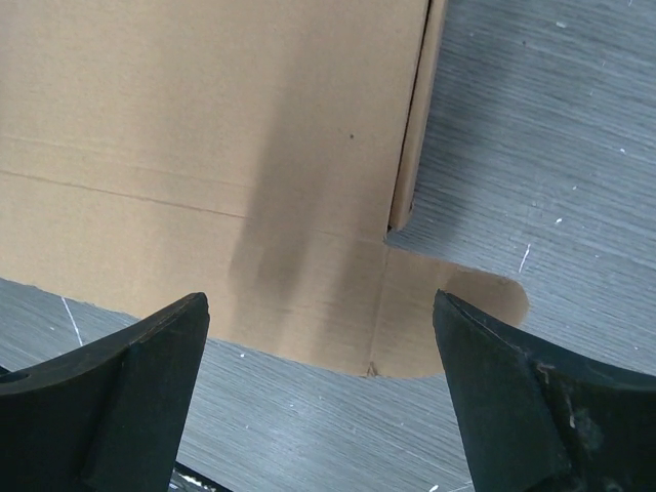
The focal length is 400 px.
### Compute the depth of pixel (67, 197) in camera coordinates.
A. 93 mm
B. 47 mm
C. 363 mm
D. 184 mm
D. 184 mm

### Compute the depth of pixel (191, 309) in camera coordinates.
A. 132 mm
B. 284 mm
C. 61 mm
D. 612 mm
A. 132 mm

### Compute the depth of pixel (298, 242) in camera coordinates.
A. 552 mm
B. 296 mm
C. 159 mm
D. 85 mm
C. 159 mm

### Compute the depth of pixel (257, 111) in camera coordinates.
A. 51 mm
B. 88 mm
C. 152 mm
C. 152 mm

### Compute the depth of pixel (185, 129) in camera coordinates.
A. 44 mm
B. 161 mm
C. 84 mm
B. 161 mm

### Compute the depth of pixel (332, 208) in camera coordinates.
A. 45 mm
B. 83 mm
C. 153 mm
C. 153 mm

